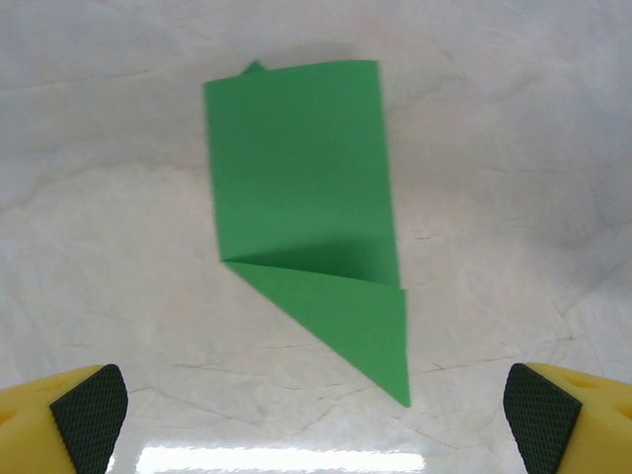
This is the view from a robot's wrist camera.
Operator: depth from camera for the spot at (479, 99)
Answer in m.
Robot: 0.245 meters
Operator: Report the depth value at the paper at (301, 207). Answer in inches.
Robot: 8.6 inches
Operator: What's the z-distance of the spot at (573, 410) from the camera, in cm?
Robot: 7.0 centimeters
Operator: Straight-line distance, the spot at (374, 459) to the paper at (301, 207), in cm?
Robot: 15.3 centimeters
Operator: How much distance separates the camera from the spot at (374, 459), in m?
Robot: 0.226 meters
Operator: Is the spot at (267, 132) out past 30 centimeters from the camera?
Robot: no
